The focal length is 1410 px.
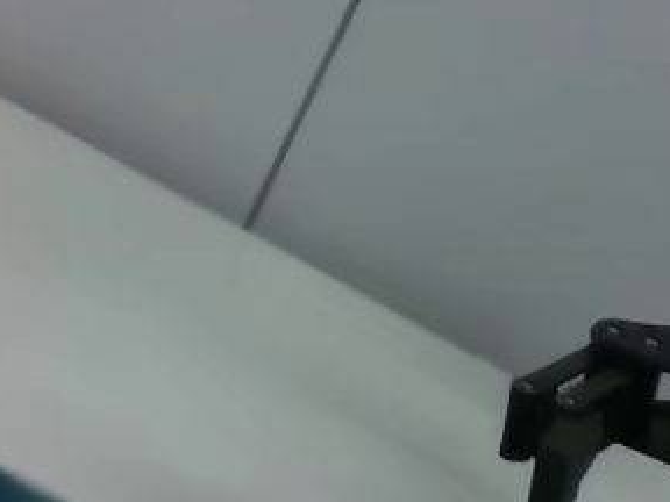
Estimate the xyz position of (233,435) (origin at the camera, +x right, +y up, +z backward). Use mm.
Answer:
(-42, -77, -582)

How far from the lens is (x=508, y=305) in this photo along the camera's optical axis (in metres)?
0.872

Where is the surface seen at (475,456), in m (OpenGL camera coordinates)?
(0.069, -0.101, -0.694)

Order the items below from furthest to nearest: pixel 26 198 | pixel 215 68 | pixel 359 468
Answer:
pixel 215 68 → pixel 26 198 → pixel 359 468

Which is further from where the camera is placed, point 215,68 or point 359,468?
point 215,68

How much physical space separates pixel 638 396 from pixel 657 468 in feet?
1.346

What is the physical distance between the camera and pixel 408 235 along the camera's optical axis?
0.876m

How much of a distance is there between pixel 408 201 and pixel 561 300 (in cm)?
11.1

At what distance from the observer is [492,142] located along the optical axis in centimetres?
85.2

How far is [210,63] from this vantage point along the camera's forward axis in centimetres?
87.9

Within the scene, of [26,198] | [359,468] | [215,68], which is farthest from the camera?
[215,68]

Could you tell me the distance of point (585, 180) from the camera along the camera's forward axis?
0.845 m

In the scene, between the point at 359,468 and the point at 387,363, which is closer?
the point at 359,468

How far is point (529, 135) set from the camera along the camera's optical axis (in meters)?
0.846

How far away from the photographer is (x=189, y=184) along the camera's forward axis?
0.899 m

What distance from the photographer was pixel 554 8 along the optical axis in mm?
826

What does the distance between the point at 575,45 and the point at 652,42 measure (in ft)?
0.139

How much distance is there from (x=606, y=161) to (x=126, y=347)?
349 mm

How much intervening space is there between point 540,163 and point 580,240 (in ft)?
0.170

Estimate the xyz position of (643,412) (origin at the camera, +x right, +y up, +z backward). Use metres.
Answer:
(0.089, -0.047, -0.416)

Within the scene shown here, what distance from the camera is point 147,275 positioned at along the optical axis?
2.341ft

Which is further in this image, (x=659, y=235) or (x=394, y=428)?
(x=659, y=235)

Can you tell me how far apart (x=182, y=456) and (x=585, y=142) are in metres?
0.388
